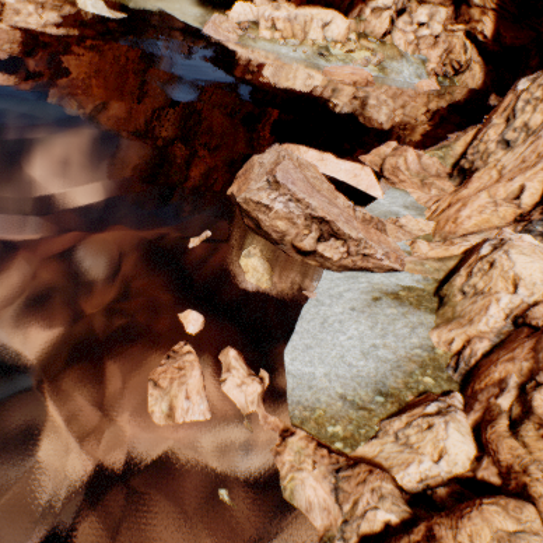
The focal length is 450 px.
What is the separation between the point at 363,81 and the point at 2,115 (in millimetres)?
26284

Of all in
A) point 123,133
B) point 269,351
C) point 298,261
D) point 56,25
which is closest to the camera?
point 269,351

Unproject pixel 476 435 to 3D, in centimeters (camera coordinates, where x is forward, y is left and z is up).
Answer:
(852, -339, -268)

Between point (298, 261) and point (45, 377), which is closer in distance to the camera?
point (45, 377)

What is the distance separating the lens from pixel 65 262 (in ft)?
33.9

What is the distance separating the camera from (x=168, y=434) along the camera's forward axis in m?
8.17

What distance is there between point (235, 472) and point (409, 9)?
4546 cm

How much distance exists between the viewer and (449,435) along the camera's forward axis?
838cm

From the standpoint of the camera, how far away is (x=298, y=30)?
119 feet

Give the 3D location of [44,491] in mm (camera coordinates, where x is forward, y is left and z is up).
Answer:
(6851, 3398, -3211)

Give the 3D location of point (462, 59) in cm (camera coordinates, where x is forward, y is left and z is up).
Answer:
(4240, -1808, 2038)

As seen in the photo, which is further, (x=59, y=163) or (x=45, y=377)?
(x=59, y=163)

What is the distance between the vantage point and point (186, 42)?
30.2m

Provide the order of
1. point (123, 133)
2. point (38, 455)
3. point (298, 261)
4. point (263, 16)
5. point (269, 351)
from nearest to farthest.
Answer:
1. point (38, 455)
2. point (269, 351)
3. point (298, 261)
4. point (123, 133)
5. point (263, 16)

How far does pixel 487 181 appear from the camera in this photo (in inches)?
636

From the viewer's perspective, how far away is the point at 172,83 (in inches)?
884

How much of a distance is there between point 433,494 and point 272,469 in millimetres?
2519

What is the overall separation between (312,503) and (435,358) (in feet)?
14.2

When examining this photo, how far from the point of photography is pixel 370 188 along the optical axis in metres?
18.5

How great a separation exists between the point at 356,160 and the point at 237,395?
14635 millimetres

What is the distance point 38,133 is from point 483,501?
15530 mm

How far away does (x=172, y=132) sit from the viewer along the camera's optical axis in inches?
692
